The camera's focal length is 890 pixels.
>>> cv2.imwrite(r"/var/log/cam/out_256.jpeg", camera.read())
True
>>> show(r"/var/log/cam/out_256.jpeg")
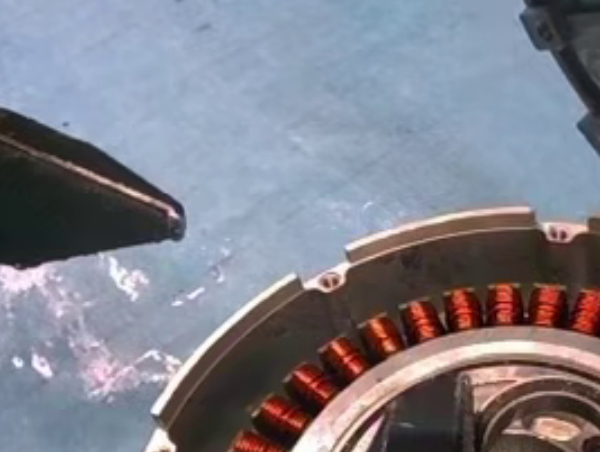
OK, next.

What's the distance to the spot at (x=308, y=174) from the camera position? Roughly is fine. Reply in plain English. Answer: 21 cm, roughly.
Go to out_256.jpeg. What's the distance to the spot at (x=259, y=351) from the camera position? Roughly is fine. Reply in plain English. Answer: Roughly 13 cm.
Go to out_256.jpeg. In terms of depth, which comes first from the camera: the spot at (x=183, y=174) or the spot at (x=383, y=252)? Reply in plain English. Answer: The spot at (x=383, y=252) is closer.
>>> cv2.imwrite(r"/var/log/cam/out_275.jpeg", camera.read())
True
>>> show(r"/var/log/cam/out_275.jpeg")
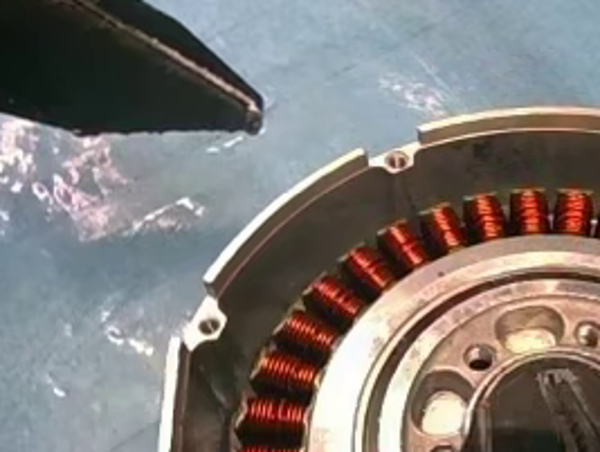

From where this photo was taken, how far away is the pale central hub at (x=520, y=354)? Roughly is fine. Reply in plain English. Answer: Roughly 11 cm.
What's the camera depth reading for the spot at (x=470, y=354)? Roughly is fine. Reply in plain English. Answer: Around 11 cm.
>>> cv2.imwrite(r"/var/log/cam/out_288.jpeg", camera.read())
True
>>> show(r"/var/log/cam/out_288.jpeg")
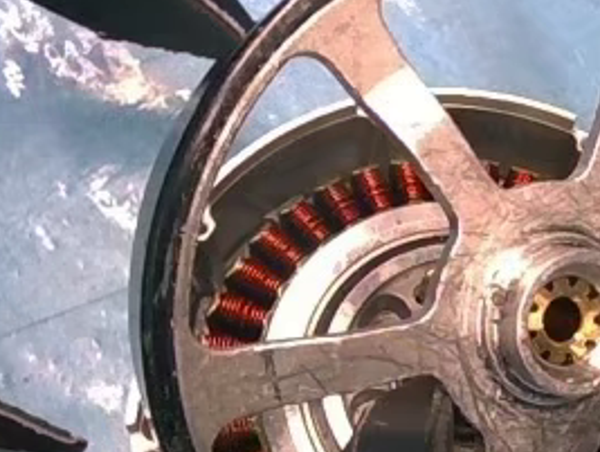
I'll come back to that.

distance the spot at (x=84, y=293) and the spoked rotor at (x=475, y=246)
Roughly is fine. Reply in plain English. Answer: It's about 10 cm.
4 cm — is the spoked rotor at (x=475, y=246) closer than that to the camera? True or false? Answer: false
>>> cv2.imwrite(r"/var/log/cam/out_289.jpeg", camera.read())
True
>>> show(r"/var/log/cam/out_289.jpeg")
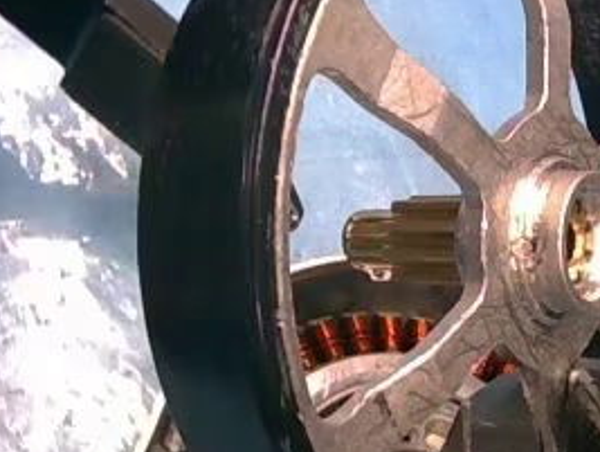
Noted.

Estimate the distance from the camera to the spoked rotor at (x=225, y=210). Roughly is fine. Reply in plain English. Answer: Roughly 8 cm.
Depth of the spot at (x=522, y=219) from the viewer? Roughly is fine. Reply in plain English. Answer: 10 cm or so.
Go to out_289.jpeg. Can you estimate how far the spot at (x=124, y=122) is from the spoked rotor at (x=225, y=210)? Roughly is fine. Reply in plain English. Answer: Somewhere around 11 cm.
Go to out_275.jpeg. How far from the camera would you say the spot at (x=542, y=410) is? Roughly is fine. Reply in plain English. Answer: Somewhere near 9 cm.
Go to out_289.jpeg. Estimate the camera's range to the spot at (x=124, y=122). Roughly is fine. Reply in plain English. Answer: It's 18 cm away.
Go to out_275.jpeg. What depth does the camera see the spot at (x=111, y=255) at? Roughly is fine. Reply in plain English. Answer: That's 17 cm.
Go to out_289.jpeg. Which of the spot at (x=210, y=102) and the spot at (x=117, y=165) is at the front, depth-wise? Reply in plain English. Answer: That's the spot at (x=210, y=102).
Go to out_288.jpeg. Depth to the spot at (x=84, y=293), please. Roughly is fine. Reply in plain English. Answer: Close to 17 cm.
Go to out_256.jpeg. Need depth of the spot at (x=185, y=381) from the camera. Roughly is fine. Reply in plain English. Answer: Looks like 12 cm.
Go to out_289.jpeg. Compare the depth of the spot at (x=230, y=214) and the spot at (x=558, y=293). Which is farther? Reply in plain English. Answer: The spot at (x=558, y=293) is more distant.
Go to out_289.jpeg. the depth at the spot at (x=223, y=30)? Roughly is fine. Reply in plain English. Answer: That's 9 cm.
